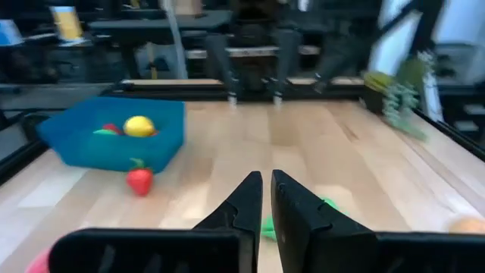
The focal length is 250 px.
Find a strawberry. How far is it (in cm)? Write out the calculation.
Position in the image: (140, 174)
Edge pixels: (127, 175), (152, 180)
Span in the image = √((152 - 127)² + (180 - 175)²) = 25 px
Physical span ≈ 3.2 cm
Distance from the camera = focal length × physical span / span in the image = 250 × 3.2 / 25 = 32.0 cm
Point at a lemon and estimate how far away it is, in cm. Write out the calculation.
Position in the image: (139, 127)
Edge pixels: (123, 126), (154, 126)
Span in the image = 154 - 123 = 31 px
Physical span ≈ 4.9 cm
Distance from the camera = focal length × physical span / span in the image = 250 × 4.9 / 31 = 39.5 cm
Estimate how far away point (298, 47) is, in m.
0.303
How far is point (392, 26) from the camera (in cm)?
50.3
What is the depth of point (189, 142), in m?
0.428
